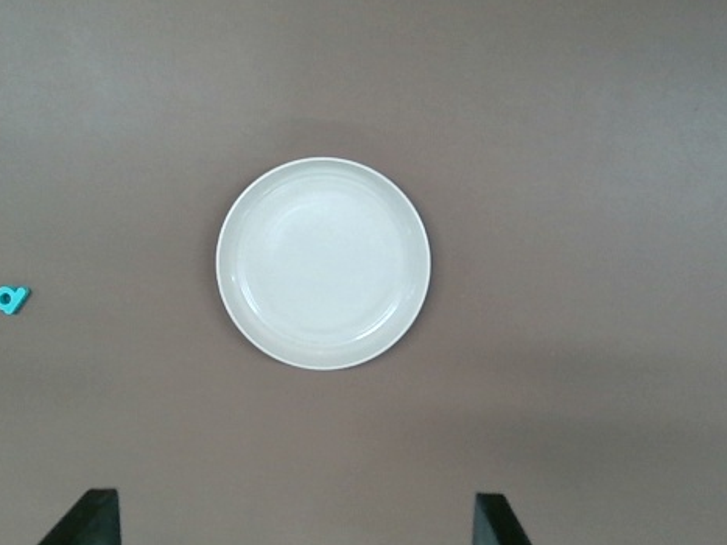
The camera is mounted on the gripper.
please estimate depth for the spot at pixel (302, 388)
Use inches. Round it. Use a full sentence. The spot at pixel (302, 388) is at a depth of 24 inches.
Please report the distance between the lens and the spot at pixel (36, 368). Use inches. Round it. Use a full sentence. Looking through the camera, the spot at pixel (36, 368) is about 23 inches away.
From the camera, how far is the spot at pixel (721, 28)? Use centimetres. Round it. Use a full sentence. The spot at pixel (721, 28) is at a depth of 57 centimetres.
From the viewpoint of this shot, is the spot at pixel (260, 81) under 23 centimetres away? no
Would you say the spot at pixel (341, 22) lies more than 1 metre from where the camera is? no
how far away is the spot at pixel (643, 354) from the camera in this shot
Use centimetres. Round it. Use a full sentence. The spot at pixel (643, 354) has a depth from the camera of 61 centimetres.
